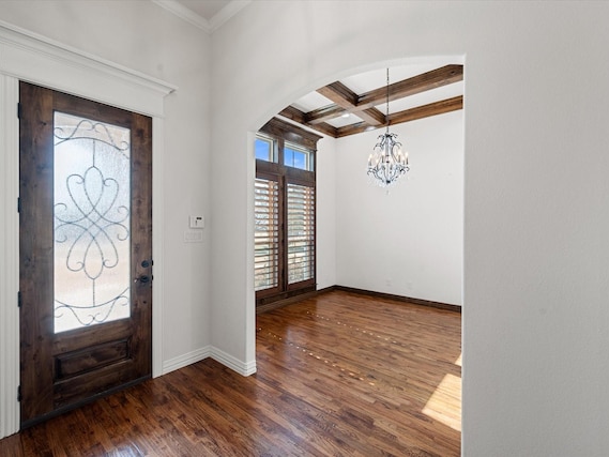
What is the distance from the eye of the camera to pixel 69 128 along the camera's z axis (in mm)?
2137

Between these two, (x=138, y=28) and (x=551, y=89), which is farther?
(x=138, y=28)

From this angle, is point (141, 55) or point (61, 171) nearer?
point (61, 171)

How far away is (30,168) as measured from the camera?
6.41 ft

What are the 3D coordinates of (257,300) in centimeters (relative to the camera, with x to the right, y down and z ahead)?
(-76, 114, 467)

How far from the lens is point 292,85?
2384mm

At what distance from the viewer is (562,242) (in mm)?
1385

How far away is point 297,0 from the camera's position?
7.69 feet

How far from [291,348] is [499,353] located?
7.52 ft

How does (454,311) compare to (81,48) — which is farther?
(454,311)

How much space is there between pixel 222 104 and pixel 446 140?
383cm

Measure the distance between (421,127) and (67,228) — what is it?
528 centimetres

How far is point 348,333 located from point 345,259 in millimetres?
2533

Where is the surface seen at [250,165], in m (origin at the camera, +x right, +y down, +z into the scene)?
(-0.51, -0.60, 2.76)

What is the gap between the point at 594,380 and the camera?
4.32ft

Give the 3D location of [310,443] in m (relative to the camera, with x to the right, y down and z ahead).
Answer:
(0.04, 1.38, 1.90)

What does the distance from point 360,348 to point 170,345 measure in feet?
6.64

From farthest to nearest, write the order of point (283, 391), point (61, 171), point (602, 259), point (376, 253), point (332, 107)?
point (376, 253)
point (332, 107)
point (283, 391)
point (61, 171)
point (602, 259)

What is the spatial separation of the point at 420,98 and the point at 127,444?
5400 mm

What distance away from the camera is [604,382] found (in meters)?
1.30

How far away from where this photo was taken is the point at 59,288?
210cm

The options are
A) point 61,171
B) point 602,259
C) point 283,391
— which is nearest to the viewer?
point 602,259

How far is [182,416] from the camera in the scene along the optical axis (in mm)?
2107
